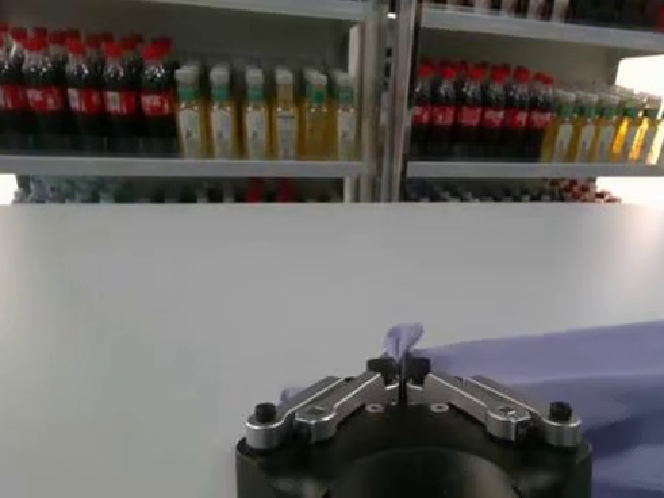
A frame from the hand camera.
closest between the spot at pixel x=179, y=165 and the spot at pixel x=141, y=447 ... the spot at pixel x=141, y=447
estimated depth of the spot at pixel x=37, y=100 ... 98.4 cm
camera depth of the spot at pixel x=514, y=165 ... 118.7 cm
the spot at pixel x=110, y=432 distance from viewpoint ... 25.3 cm
measured depth of the spot at pixel x=330, y=141 ... 112.1 cm
viewer distance to the spot at pixel x=57, y=68 ... 97.8 cm
